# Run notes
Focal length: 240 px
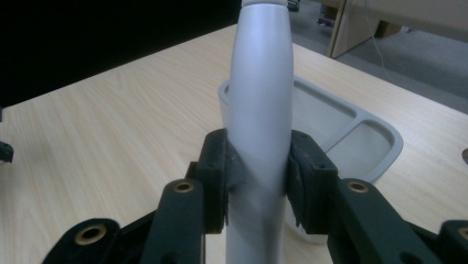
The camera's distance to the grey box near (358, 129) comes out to 19.2cm.
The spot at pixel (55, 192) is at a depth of 28.3cm.
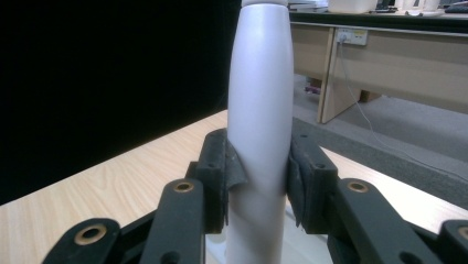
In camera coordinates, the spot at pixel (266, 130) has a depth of 8.7cm.
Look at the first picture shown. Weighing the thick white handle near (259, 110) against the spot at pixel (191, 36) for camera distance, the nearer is the thick white handle near (259, 110).
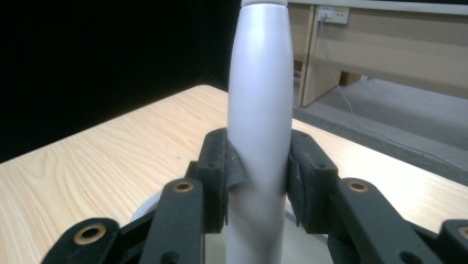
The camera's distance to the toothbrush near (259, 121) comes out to 8.7cm.
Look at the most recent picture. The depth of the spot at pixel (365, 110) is 189.7cm.
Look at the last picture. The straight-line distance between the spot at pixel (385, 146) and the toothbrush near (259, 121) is 174.9cm.
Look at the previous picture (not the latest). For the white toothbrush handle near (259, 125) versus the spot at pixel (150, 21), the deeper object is the spot at pixel (150, 21).
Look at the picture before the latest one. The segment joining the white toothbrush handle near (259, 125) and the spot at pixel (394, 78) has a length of 170.3cm.
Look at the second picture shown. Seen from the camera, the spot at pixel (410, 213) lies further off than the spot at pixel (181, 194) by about 27.2cm.
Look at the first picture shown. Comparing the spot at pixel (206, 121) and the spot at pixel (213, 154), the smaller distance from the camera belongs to the spot at pixel (213, 154).
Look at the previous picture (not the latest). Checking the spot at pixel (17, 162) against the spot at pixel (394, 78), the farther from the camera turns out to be the spot at pixel (394, 78).
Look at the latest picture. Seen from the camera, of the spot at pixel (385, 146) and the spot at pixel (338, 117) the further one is the spot at pixel (338, 117).
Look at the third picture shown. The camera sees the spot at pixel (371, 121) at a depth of 176.8cm.
